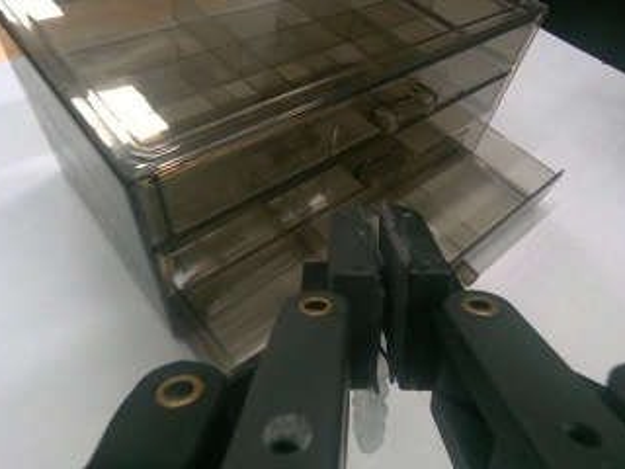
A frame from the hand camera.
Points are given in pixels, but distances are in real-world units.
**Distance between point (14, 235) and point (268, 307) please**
5.4 inches

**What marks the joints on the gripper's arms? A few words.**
Brass-colored rings

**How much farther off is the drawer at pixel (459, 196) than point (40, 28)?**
4.5 inches

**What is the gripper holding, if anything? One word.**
Nothing

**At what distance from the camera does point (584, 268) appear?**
9.9 inches

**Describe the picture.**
A black robot gripper is in front of a smoky, see-through plastic drawer unit with its bottom drawer pulled open on a white surface.

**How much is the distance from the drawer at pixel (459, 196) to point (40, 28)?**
9.1 inches

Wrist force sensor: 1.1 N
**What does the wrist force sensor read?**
1.1 N

